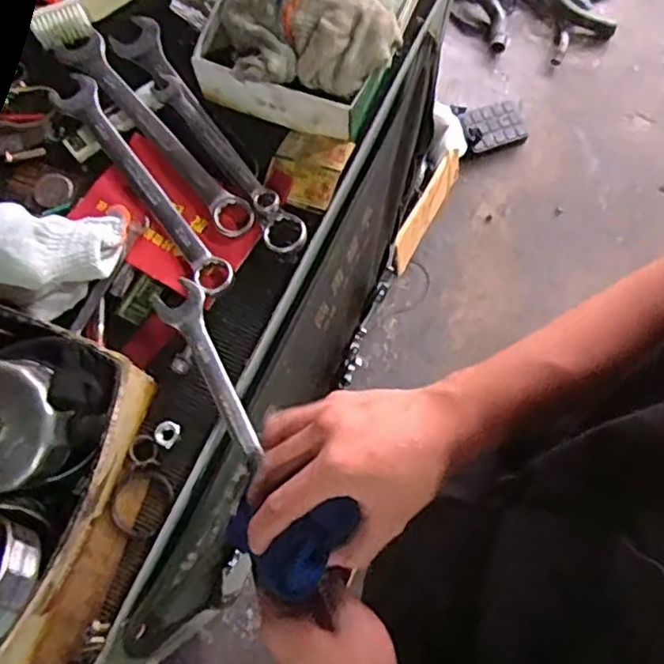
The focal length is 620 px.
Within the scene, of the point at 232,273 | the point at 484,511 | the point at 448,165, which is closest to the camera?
the point at 484,511

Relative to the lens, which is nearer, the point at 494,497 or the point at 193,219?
the point at 494,497

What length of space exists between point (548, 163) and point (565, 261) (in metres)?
0.273

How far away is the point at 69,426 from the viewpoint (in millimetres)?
375

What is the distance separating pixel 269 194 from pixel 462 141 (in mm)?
1038

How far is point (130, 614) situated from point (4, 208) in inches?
11.77

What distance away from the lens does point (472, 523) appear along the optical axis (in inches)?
16.80

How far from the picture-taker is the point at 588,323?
0.390 meters

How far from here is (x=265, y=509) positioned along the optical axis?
36.7cm

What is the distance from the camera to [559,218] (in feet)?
5.224

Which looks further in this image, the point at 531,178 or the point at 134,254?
the point at 531,178

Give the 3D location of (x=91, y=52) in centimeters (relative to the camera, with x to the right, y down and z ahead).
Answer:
(-21.3, -24.7, 55.3)

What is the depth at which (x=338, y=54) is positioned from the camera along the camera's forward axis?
0.475 m

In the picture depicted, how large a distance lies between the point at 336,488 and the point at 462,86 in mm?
1567

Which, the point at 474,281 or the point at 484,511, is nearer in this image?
the point at 484,511

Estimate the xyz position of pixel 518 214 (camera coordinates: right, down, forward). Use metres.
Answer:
(0.482, -0.303, 1.610)

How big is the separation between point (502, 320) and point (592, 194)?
1.408 ft

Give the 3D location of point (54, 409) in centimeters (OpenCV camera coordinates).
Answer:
(-16.4, 4.6, 36.9)

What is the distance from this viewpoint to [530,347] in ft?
1.291

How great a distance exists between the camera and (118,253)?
475 millimetres

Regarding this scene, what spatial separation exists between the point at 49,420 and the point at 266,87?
0.305 meters

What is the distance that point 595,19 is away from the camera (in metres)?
1.788

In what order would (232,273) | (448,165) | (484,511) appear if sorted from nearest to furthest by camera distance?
(484,511) → (232,273) → (448,165)
